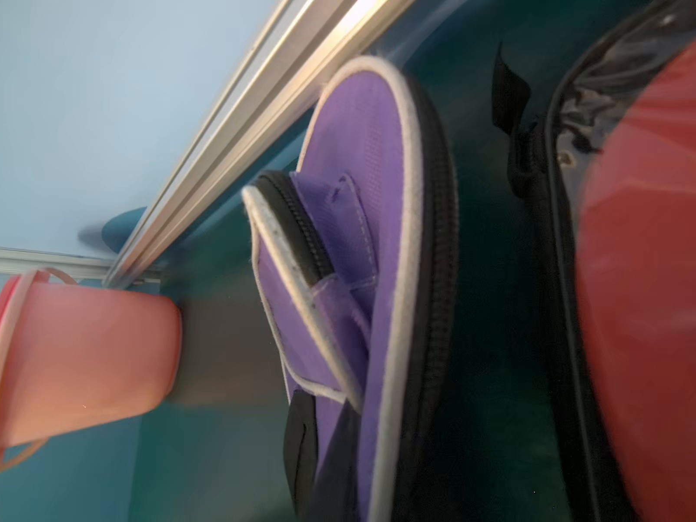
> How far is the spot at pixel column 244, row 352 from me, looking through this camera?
Close to 30.3 centimeters.
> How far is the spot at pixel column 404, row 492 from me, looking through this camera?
Close to 6.4 centimeters.
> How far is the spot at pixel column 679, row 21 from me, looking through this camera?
Close to 6.7 centimeters.
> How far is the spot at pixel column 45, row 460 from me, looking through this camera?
Close to 56.3 centimeters.
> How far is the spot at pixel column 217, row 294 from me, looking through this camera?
Close to 38.0 centimeters.
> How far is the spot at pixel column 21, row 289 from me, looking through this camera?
Close to 37.0 centimeters.
